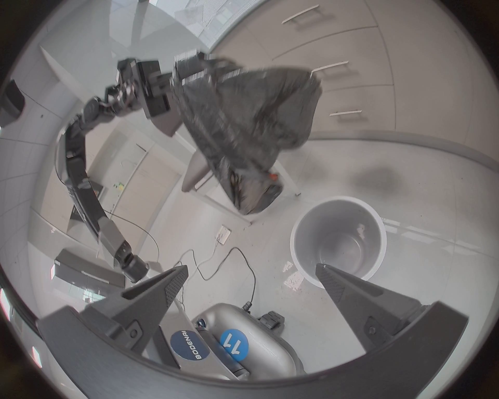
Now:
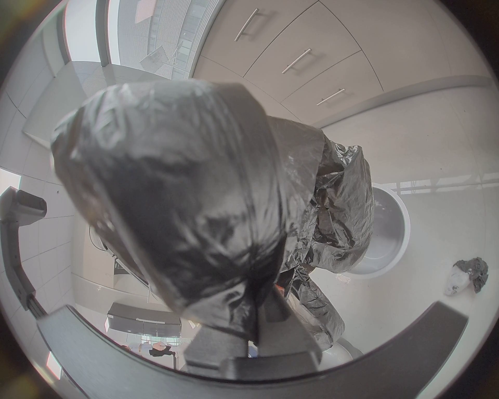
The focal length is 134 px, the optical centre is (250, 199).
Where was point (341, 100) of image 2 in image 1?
[353, 120]
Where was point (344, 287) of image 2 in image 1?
[297, 292]
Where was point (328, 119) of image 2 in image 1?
[333, 133]
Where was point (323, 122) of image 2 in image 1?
[327, 134]
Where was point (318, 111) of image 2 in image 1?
[327, 122]
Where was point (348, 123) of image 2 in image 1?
[349, 144]
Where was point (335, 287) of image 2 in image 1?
[289, 290]
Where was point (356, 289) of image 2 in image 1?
[309, 298]
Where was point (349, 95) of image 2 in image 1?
[363, 119]
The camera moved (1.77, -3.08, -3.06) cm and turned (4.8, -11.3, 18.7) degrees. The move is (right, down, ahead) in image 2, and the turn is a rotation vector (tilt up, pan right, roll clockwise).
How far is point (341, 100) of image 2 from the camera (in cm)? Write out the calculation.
In image 1: (353, 120)
Lens distortion: too large to triangulate
Depth by eye ≈ 45.0 cm
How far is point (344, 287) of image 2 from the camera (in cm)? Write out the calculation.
In image 1: (297, 292)
Lens distortion: too large to triangulate
Depth by eye ≈ 40.0 cm
